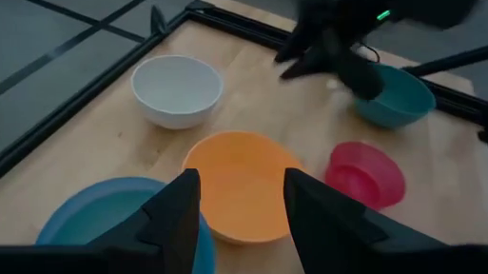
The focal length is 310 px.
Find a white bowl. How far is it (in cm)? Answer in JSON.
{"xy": [178, 84], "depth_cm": 57.0}
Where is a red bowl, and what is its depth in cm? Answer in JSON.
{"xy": [363, 174], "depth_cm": 51.9}
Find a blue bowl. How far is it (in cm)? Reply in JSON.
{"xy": [403, 103], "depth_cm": 63.1}
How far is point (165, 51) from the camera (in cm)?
68.8
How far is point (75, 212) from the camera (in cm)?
32.5
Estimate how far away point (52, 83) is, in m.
1.649
